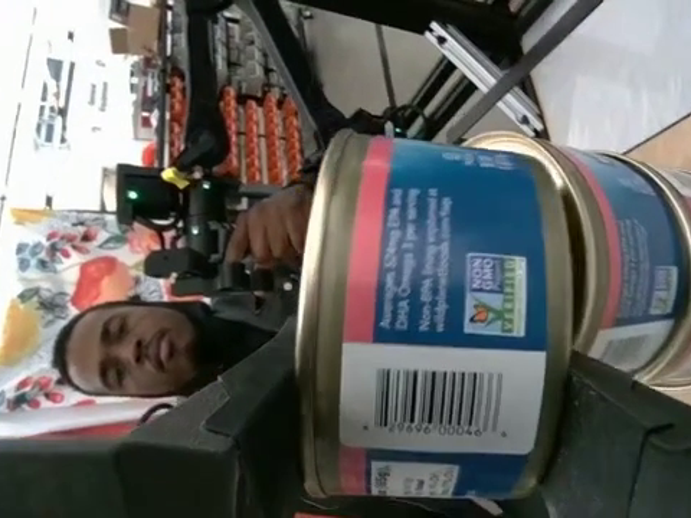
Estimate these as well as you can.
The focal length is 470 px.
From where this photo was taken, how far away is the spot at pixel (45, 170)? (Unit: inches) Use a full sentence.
The camera is separated from the spot at pixel (45, 170) by 142.1 inches.
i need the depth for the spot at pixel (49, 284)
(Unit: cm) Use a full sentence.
From the lens, the spot at pixel (49, 284) is about 185.3 centimeters away.
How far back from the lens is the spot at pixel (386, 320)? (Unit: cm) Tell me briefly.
The spot at pixel (386, 320) sits 7.1 centimeters from the camera.
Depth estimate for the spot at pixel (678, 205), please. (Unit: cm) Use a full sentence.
The estimated depth of the spot at pixel (678, 205) from the camera is 12.3 centimeters.
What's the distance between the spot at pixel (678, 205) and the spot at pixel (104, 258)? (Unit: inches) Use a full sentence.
The Euclidean distance from the spot at pixel (678, 205) to the spot at pixel (104, 258) measures 82.7 inches.
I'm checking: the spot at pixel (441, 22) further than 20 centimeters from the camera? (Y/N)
Y
